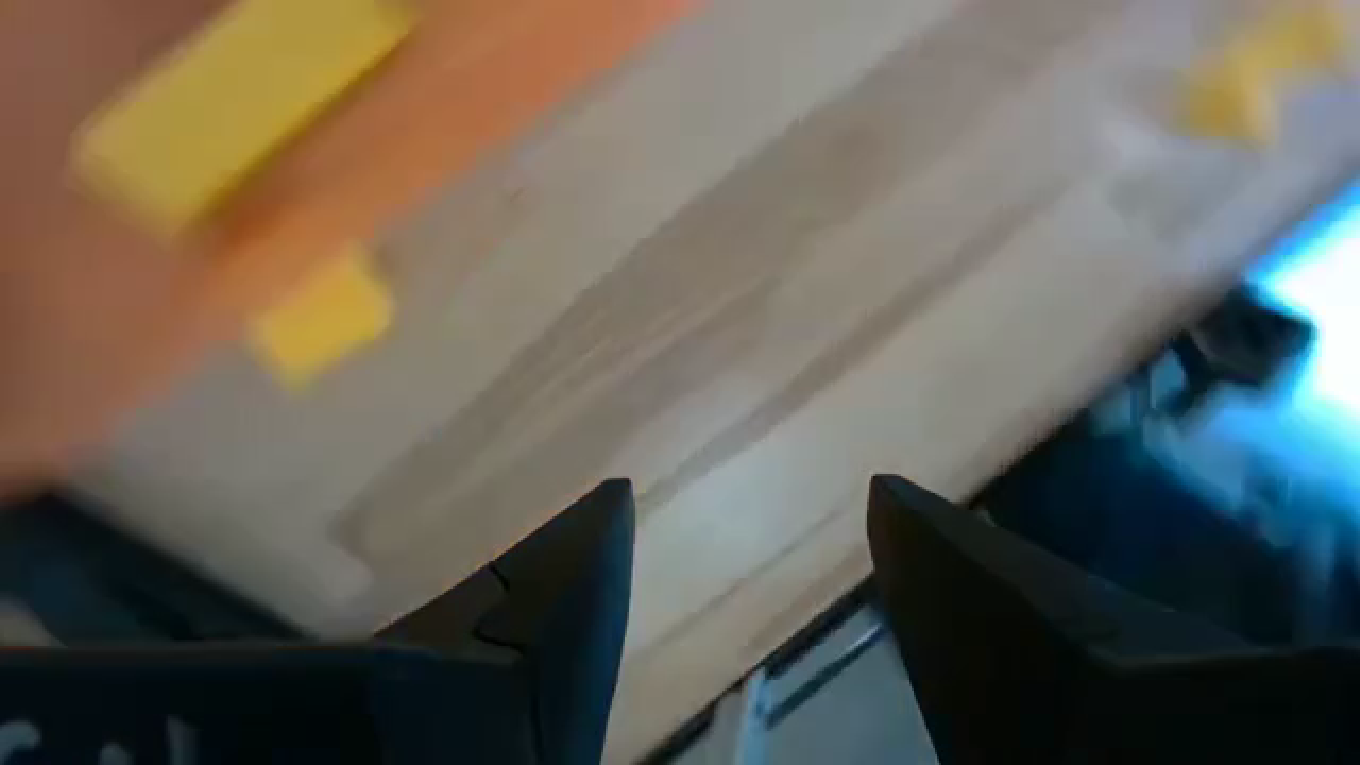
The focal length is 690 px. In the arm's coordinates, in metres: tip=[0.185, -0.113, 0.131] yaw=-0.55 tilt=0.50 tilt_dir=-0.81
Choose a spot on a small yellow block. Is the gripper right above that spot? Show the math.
Small yellow block: pixel (319, 319)
Spot straight below the gripper: (511, 270)
Offset right in the image ~ -0.059 m
Offset up in the image ~ -0.002 m
Image right, in the arm's axes = (cos(yaw), sin(yaw)) = (cos(-0.55), sin(-0.55)) = (0.853, -0.523)
Image up, in the arm's axes = (-sin(yaw), cos(yaw)) = (0.523, 0.853)
Move = offset right * image right + offset up * image up = -0.059 * (0.853, -0.523) + (-0.002) * (0.523, 0.853) = (-0.051, 0.029) m
Target = tip + move = (0.185, -0.113) + (-0.051, 0.029) = (0.134, -0.084) m
Length of the move = sqrt((-0.051)**2 + 0.029**2) = 0.059 m
Lined up (within 0.02 m)? 0.059 >= 0.02, so no
